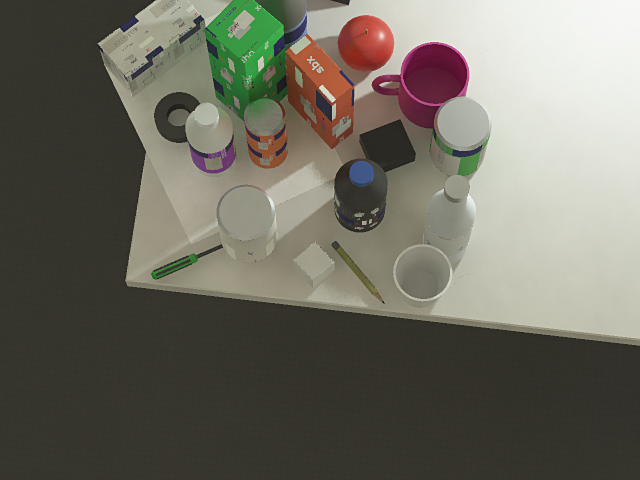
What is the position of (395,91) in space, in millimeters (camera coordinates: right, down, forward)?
(101, -199, 2299)

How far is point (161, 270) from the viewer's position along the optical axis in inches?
88.20

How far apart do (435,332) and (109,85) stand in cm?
71.8

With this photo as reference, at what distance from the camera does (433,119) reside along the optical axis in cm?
227.6

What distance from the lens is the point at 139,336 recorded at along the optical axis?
9.457 feet

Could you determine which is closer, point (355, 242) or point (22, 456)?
point (355, 242)

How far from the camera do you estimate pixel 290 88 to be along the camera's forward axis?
2.261 metres

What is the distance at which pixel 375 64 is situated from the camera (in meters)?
2.288

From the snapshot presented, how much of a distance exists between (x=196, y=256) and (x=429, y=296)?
0.309m

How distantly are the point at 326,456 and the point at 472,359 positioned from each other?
0.293 meters

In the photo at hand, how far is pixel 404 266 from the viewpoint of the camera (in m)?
2.214

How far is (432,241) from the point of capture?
218.3 centimetres

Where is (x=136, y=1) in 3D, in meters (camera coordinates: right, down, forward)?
(-0.327, -0.425, 3.061)

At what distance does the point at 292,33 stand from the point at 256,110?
127 mm

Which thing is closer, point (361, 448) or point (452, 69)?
point (452, 69)

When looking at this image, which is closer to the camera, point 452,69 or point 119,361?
point 452,69

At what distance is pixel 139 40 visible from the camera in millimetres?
2272
